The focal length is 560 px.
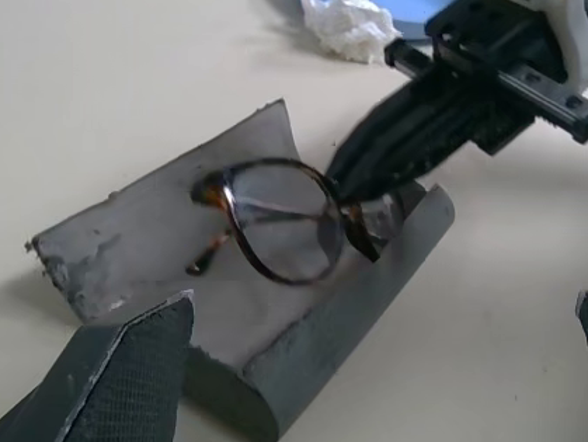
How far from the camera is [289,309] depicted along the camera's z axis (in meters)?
0.23

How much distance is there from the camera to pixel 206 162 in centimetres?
26.7

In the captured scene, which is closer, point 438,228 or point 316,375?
point 316,375

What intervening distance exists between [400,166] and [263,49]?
0.25 m

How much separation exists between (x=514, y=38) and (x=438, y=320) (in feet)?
0.39

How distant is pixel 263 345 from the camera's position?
0.714ft

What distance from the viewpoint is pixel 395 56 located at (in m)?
0.26

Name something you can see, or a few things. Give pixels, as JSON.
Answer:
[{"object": "glasses", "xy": [285, 212]}]

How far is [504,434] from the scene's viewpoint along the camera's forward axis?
0.20 metres

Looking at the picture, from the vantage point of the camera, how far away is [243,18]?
0.49m

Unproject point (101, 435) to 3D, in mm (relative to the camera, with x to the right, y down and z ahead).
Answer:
(-23, 26, 66)

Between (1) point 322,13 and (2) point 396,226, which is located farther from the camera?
(1) point 322,13

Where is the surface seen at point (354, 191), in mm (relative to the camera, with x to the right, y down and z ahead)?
(26, -12, 239)

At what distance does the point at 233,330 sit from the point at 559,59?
16.8 centimetres

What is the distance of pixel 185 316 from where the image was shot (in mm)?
98

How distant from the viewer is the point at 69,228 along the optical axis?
0.22 m

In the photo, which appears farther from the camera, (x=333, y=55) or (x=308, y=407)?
(x=333, y=55)

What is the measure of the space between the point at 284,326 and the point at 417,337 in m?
0.06
